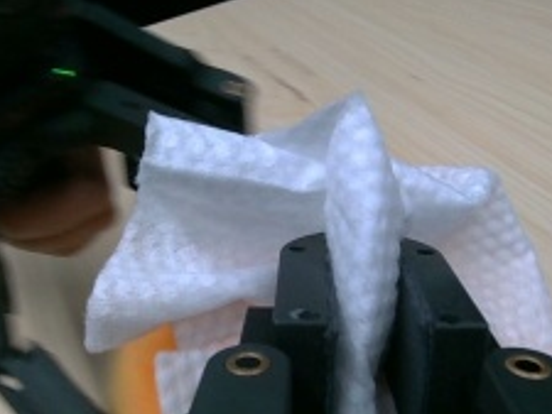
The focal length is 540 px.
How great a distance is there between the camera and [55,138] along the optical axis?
152mm

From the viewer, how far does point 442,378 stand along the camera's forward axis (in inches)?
2.79

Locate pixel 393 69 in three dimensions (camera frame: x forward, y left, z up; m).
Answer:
(0.404, -0.089, 0.103)

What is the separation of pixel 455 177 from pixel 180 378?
68 mm

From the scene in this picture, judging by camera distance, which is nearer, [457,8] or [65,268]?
[65,268]

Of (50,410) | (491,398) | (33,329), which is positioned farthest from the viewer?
(33,329)

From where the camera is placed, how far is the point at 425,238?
114mm

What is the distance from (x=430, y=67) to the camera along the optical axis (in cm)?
40.1

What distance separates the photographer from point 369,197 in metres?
0.090

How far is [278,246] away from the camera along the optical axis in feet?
0.370

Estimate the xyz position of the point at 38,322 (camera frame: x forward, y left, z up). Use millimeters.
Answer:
(256, 113, -55)

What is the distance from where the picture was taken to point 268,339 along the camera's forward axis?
78 millimetres

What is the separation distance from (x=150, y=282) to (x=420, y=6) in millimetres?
451

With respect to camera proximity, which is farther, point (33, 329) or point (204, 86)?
point (33, 329)

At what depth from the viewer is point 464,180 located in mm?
107

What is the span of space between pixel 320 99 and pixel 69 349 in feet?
0.767

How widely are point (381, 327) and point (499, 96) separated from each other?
0.324 m

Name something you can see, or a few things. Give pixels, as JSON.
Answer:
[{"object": "white wipe", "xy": [325, 229]}]
